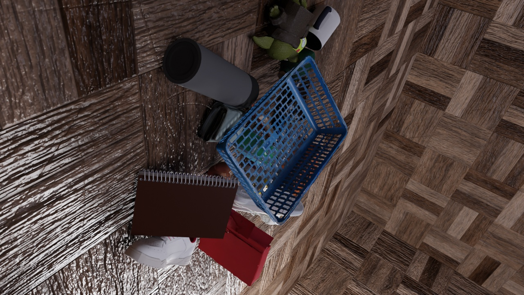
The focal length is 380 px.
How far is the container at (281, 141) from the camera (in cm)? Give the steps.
Opposite edges: (332, 97), (243, 187)
Physical size ≈ 31.6 cm
Size in the image = √((332 − 243)² + (187 − 97)²) = 127 px
Distance = focal length × physical size / size in the image = 380 × 31.6 / 127 = 94.6 cm
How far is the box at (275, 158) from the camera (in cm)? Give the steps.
Opposite edges: (261, 131), (261, 194)
Physical size ≈ 19.4 cm
Size in the image = 194 − 131 = 63 px
Distance = focal length × physical size / size in the image = 380 × 19.4 / 63 = 117.0 cm
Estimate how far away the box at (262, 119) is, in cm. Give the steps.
Opposite edges: (260, 99), (260, 136)
Physical size ≈ 10.5 cm
Size in the image = 136 − 99 = 37 px
Distance = focal length × physical size / size in the image = 380 × 10.5 / 37 = 107.8 cm
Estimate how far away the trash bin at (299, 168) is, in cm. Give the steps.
Opposite edges: (318, 146), (286, 191)
Physical size ≈ 19.1 cm
Size in the image = √((318 − 286)² + (191 − 146)²) = 55 px
Distance = focal length × physical size / size in the image = 380 × 19.1 / 55 = 132.0 cm
